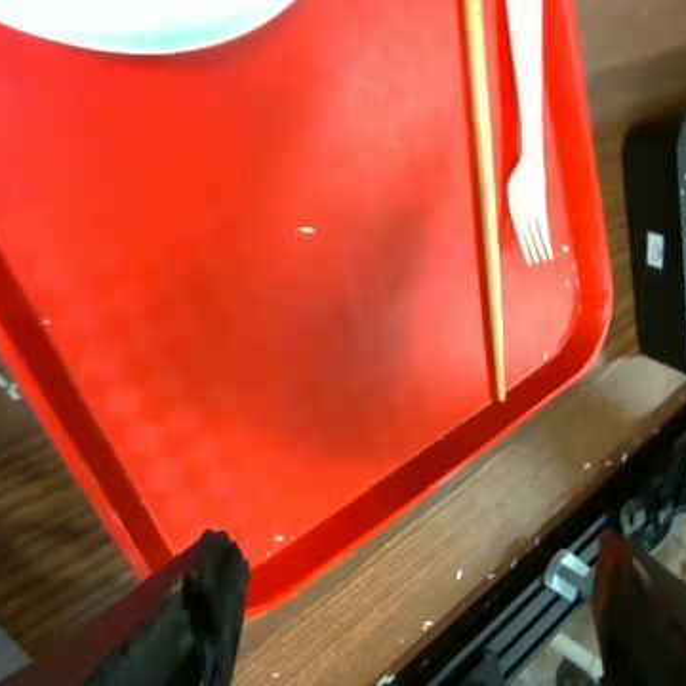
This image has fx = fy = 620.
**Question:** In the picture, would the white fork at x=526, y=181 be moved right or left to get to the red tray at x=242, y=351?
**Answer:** left

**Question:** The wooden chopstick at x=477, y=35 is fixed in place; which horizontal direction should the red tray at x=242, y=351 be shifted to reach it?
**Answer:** right

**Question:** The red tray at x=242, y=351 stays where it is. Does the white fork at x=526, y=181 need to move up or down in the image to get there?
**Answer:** down

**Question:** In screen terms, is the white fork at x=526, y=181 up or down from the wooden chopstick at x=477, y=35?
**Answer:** down

